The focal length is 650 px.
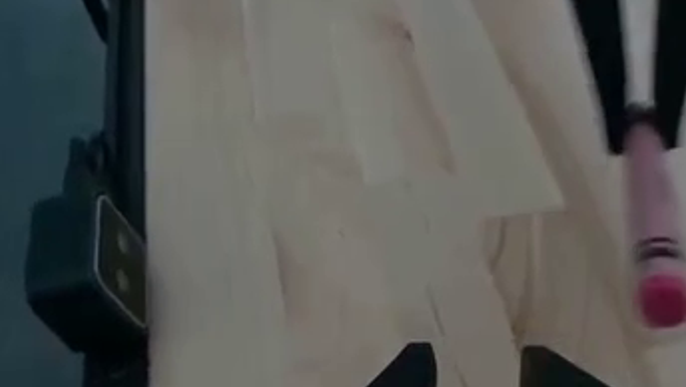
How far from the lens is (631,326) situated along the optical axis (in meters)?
0.262

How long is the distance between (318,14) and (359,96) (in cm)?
7.5

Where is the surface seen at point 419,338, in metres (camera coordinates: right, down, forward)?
(0.032, 0.060, 0.267)

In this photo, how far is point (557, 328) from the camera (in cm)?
26.5

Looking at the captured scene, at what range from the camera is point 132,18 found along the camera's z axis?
1.351 feet

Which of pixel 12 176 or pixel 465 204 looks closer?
pixel 465 204

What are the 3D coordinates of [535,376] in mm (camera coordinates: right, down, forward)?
(28, 26, 90)

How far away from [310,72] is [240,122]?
0.051 meters

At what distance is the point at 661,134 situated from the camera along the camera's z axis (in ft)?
0.480

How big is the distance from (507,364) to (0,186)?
1.417 m

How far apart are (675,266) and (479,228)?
0.202 metres

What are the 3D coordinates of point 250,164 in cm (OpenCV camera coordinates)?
(-4.5, -1.4, 33.4)

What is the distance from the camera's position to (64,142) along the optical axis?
150.7cm

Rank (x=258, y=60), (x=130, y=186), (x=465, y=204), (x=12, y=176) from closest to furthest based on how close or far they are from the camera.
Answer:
(x=465, y=204), (x=130, y=186), (x=258, y=60), (x=12, y=176)

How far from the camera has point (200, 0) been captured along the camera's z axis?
1.376 ft

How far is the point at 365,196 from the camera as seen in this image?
1.037 feet

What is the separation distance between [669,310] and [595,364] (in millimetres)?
175

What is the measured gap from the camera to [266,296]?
0.937 feet

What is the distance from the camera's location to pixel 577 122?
0.337 m

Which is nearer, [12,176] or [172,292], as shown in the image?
[172,292]

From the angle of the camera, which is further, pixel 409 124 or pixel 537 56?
pixel 537 56

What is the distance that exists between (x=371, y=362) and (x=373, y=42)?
19.9cm

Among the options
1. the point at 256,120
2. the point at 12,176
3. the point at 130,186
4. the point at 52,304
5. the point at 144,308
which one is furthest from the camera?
the point at 12,176
